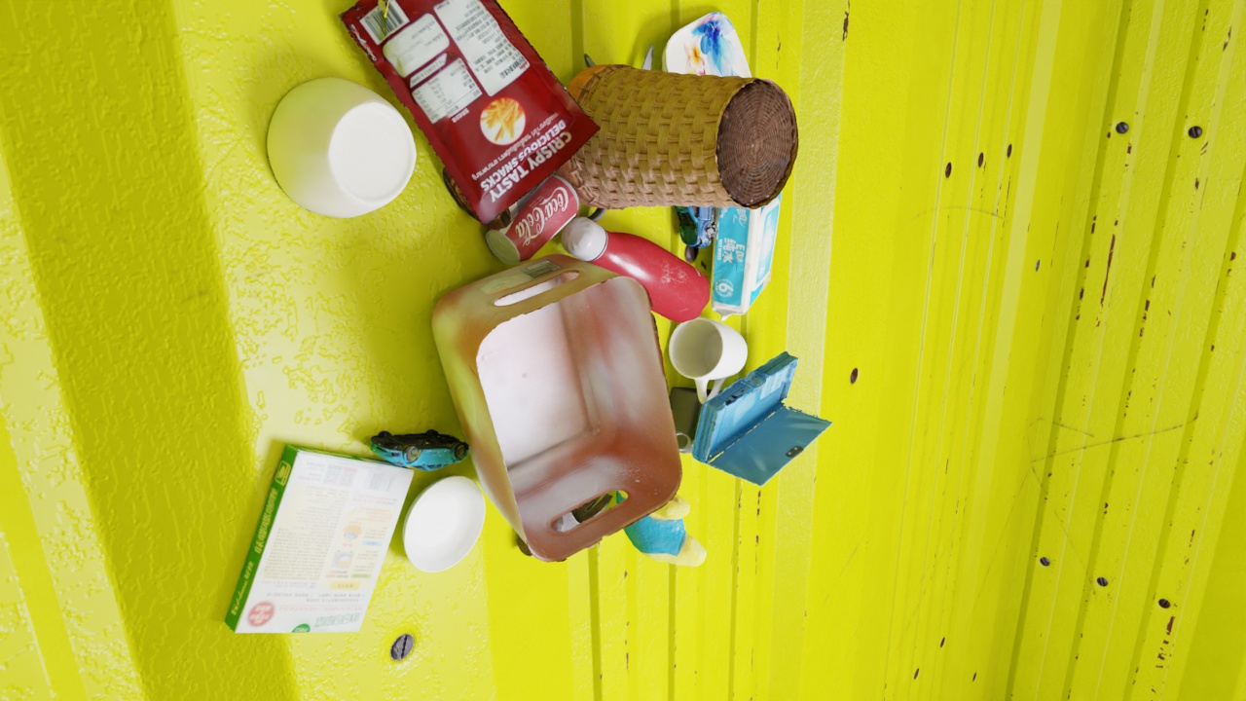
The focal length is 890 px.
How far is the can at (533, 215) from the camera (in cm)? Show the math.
Edge pixels: (495, 256), (572, 186)
Actual size ~ 10.7 cm
Size in pixels = sqrt((572 - 495)**2 + (256 - 186)**2) = 104 px
Distance = focal length * actual size / size in pixels = 890 * 10.7 / 104 = 91.6 cm
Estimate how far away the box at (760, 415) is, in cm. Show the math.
Edge pixels: (691, 453), (791, 382)
Actual size ~ 16.7 cm
Size in pixels = sqrt((791 - 691)**2 + (453 - 382)**2) = 123 px
Distance = focal length * actual size / size in pixels = 890 * 16.7 / 123 = 120.8 cm
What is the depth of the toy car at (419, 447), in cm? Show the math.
Edge pixels: (370, 447), (469, 447)
Actual size ~ 9.7 cm
Size in pixels = 469 - 370 = 99 px
Distance = focal length * actual size / size in pixels = 890 * 9.7 / 99 = 87.2 cm
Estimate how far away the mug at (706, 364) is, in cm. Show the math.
Edge pixels: (676, 326), (722, 387)
Actual size ~ 10.2 cm
Size in pixels = sqrt((722 - 676)**2 + (387 - 326)**2) = 76 px
Distance = focal length * actual size / size in pixels = 890 * 10.2 / 76 = 119.4 cm
